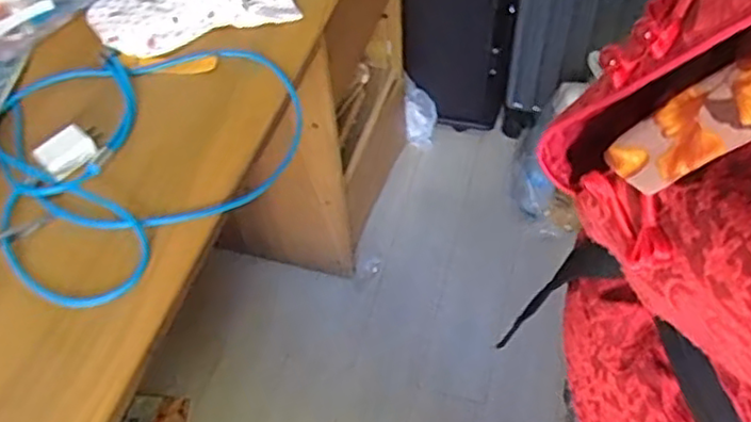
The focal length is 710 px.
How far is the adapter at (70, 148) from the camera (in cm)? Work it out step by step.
Endpoints: (41, 167), (89, 135)
Physical span ≈ 5.5 cm
Apparent span = √((89 − 41)² + (167 − 135)²) = 58 px
Depth = focal length × physical span ÷ apparent span = 710 × 5.5 ÷ 58 = 67.3 cm
